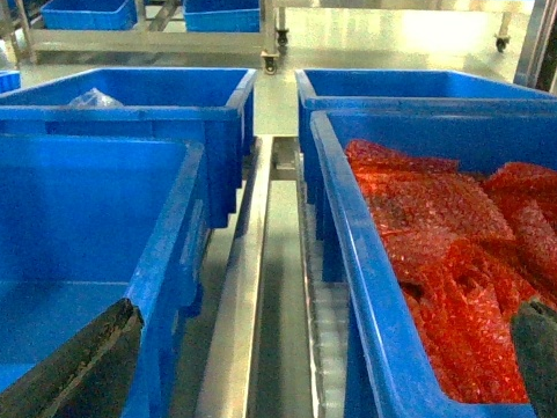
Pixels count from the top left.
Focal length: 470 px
Now determine: the box at x=46, y=270 or the spot at x=244, y=206, which is farther from the camera? Tell me briefly.
The more distant is the spot at x=244, y=206.
farther from camera: the spot at x=488, y=89 or the spot at x=232, y=198? Tell me briefly.
The spot at x=488, y=89, by depth.
Which sits closer to the camera, the spot at x=45, y=417 or the spot at x=534, y=294, in this frame? Tell me briefly.
It looks like the spot at x=45, y=417 is nearer.
Could you tell me how far apart the box at x=46, y=270 and the spot at x=232, y=198 really are? Tell me briefly.
That's roughly 10.1 in.
